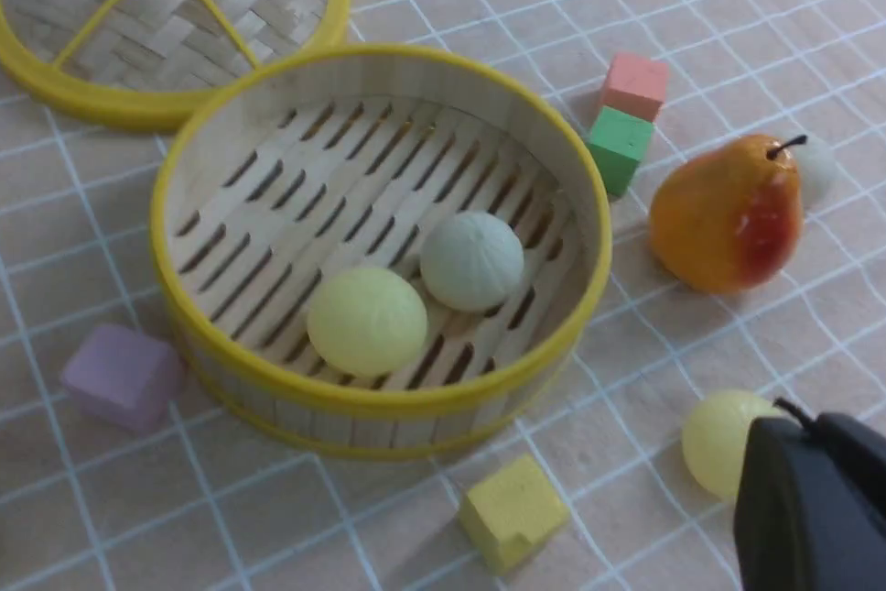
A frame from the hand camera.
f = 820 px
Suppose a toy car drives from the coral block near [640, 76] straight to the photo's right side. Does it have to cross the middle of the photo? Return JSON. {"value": "no"}
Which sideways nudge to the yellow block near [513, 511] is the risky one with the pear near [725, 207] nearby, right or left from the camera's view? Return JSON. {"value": "right"}
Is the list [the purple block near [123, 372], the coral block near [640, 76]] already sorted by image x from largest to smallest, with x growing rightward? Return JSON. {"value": "no"}
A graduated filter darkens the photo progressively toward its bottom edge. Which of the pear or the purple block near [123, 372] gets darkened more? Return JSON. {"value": "the purple block"}
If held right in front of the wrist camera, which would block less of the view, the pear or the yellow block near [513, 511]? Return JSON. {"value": "the yellow block"}
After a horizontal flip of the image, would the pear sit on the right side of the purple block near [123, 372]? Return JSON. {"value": "no"}
